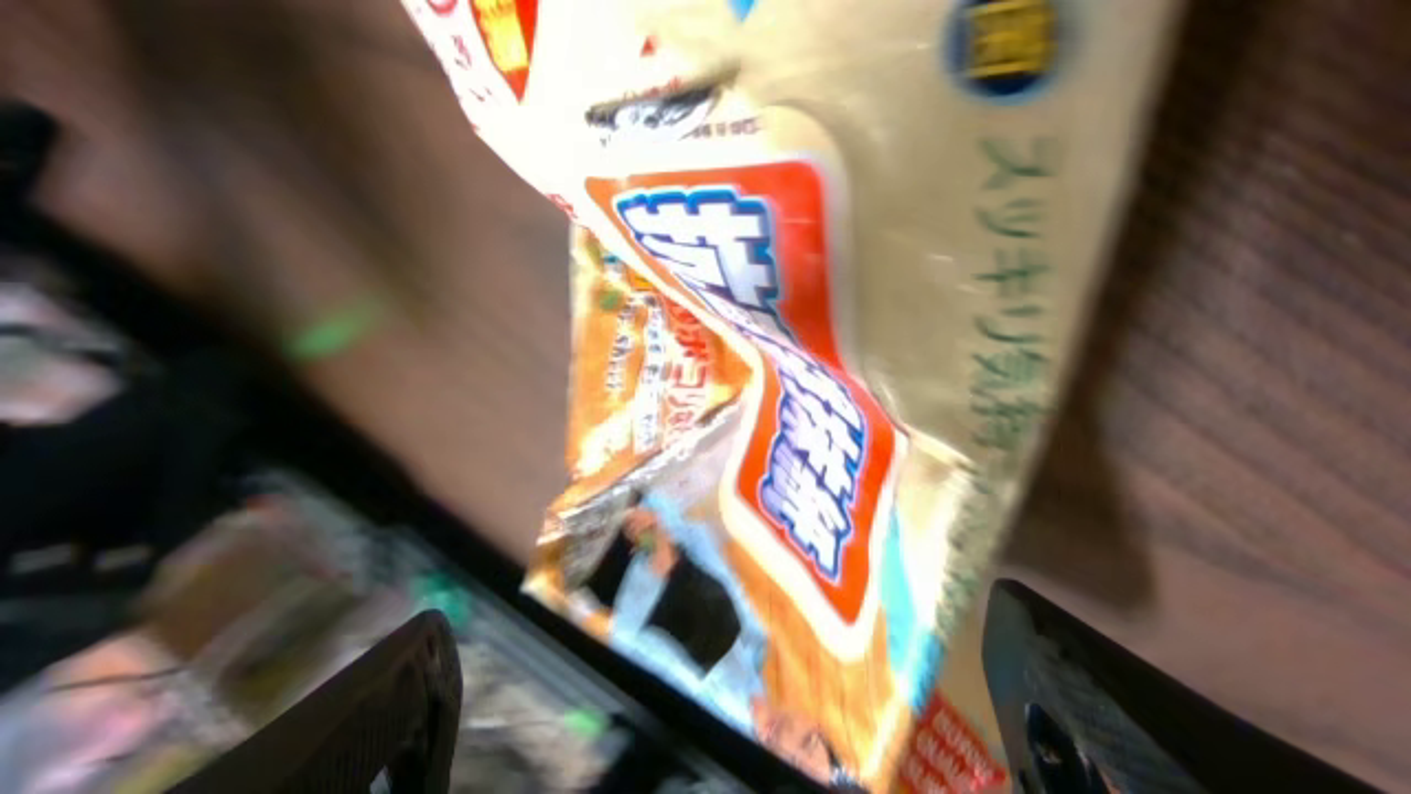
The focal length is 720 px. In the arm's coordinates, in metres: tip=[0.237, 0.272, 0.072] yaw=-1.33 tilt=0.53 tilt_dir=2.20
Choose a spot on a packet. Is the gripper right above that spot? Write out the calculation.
Packet: pixel (834, 168)
Going straight down, the gripper lands at: (824, 454)
Error right in the picture: about -0.001 m
Error up in the picture: about 0.053 m
Picture right, in the arm's axes = (cos(yaw), sin(yaw)) = (cos(-1.33), sin(-1.33)) = (0.238, -0.971)
Picture up, in the arm's axes = (-sin(yaw), cos(yaw)) = (0.971, 0.238)
Move = error right * picture right + error up * picture up = -0.001 * (0.238, -0.971) + 0.053 * (0.971, 0.238) = (0.051, 0.014) m
Target = tip + move = (0.237, 0.272) + (0.051, 0.014) = (0.288, 0.286) m
Distance to move = sqrt(0.051^2 + 0.014^2) = 0.053 m
Lined up (within 0.02 m)? 0.053 >= 0.02, so no
